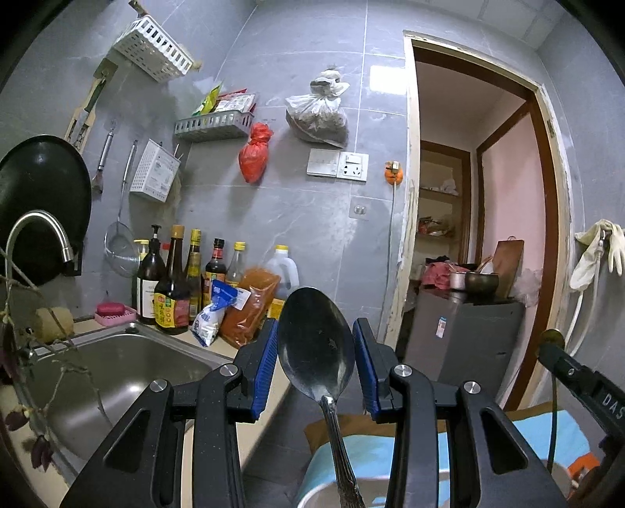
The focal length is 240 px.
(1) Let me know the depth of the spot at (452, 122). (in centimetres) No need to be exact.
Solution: 161 cm
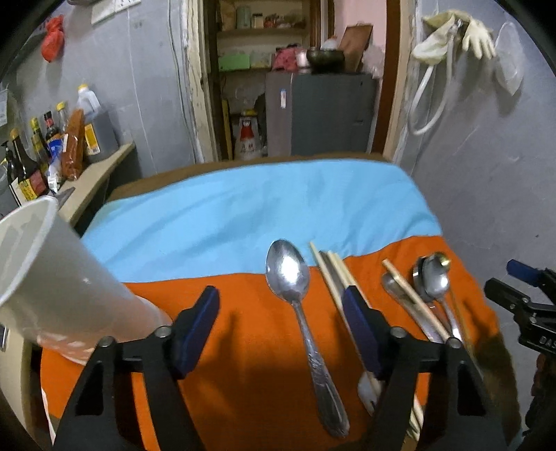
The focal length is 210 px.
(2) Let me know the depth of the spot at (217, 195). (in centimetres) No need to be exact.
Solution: 23 cm
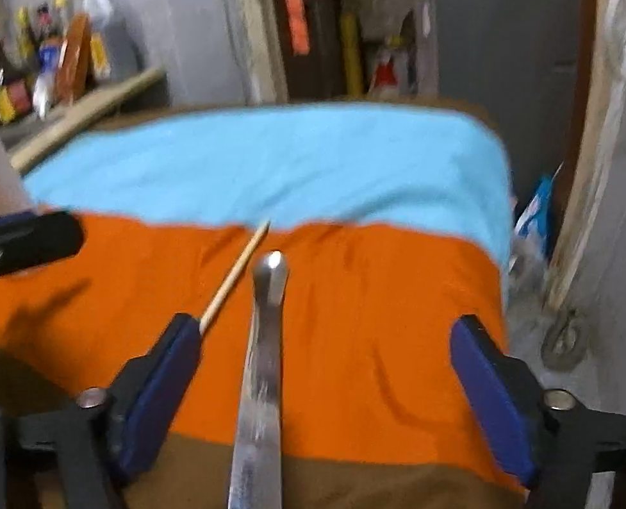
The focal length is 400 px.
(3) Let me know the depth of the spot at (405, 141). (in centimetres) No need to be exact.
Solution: 30 cm
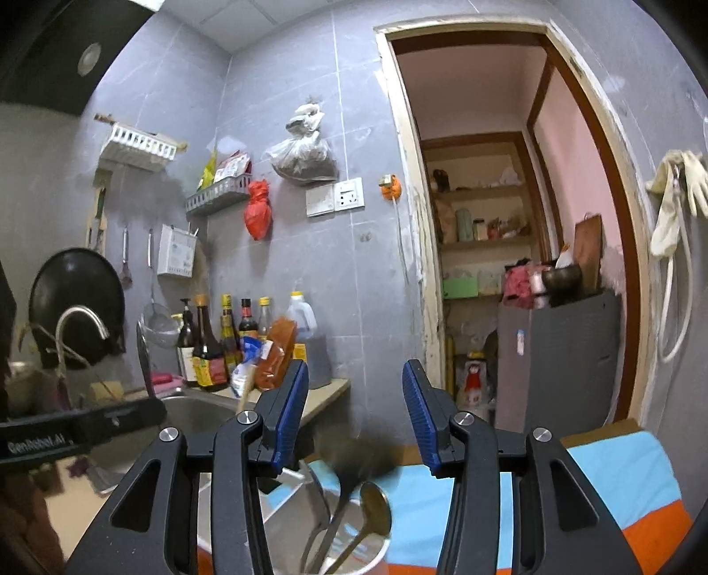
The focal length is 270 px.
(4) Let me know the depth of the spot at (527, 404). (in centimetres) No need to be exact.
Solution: 86 cm
